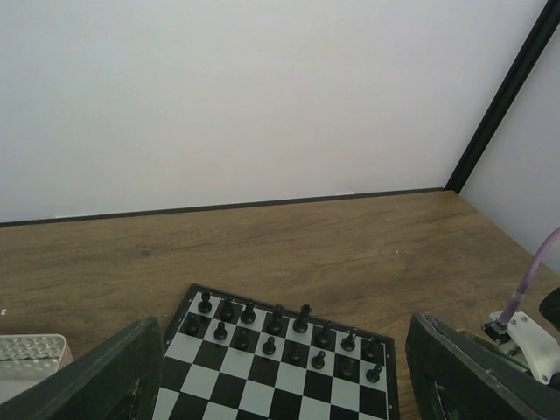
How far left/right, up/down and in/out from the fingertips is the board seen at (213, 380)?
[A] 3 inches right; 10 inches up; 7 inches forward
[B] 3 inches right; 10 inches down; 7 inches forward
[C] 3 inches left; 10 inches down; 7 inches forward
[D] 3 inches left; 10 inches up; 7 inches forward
C
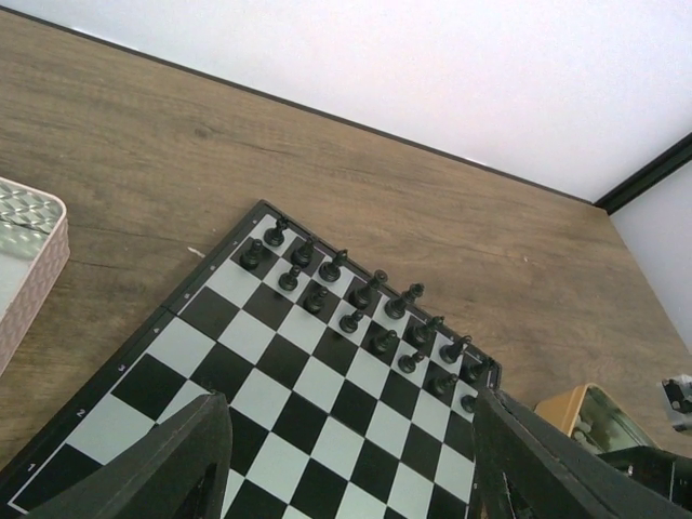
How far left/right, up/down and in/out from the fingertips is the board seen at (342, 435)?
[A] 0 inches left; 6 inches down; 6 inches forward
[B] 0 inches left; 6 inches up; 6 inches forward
A
